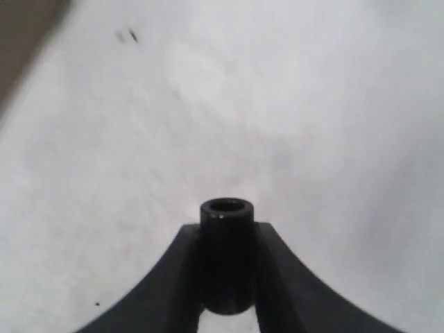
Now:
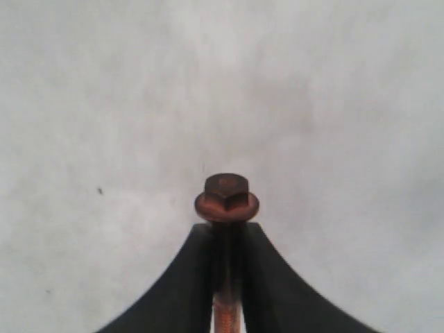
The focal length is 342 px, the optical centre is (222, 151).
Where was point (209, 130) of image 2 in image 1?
[159, 224]
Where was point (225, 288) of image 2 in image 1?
moved
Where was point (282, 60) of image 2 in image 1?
[208, 155]
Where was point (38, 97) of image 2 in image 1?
[17, 229]
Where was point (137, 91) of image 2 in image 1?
[95, 207]
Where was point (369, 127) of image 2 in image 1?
[292, 191]
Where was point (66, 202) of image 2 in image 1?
[47, 313]
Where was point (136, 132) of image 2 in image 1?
[99, 240]
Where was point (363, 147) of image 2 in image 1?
[291, 209]
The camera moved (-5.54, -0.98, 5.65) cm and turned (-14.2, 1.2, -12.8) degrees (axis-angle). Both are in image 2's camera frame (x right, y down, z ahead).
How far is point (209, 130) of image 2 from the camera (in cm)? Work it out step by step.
Match in image 1: (159, 224)
Lens distortion: small
With the camera's turn undone = (159, 224) rotated by (14.2, -1.2, 12.8) degrees = (148, 123)
Shift in x = 148 - 209 = -61 px
Pixels from centre = 148 - 222 = -74 px
Depth = (focal length * move right - pixels from centre * move ahead) / shift = (342 * (-5.54) - (-74) * 5.65) / (-61) = (-1894.68 - (-418.1)) / (-61) = -1476.58 / (-61) = 24.2 cm
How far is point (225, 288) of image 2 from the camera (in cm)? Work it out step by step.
Match in image 1: it moved, so can't triangulate
Depth by eye ≈ 10.9 cm
